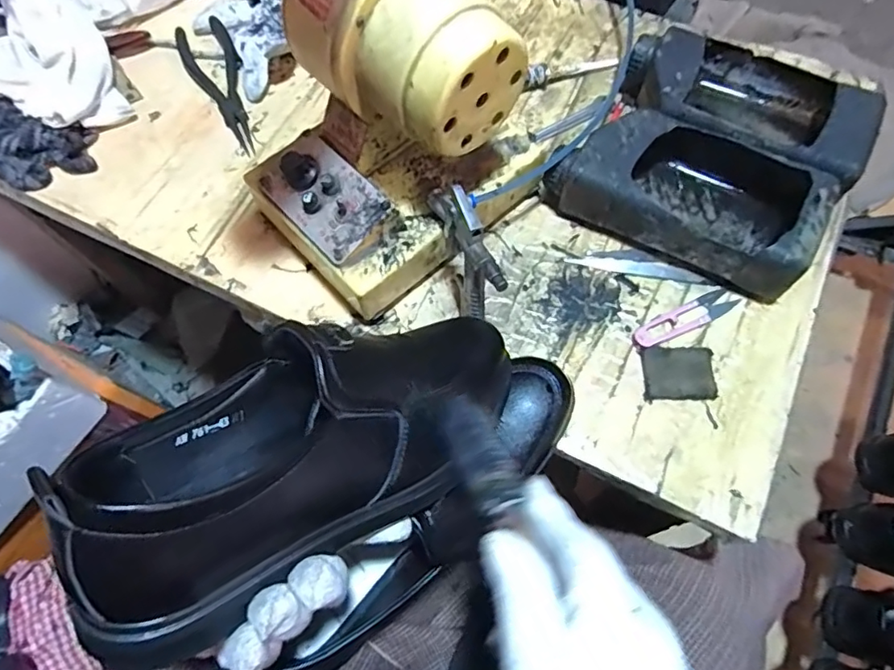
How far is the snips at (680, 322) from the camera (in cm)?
46.4
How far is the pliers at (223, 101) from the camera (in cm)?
59.5
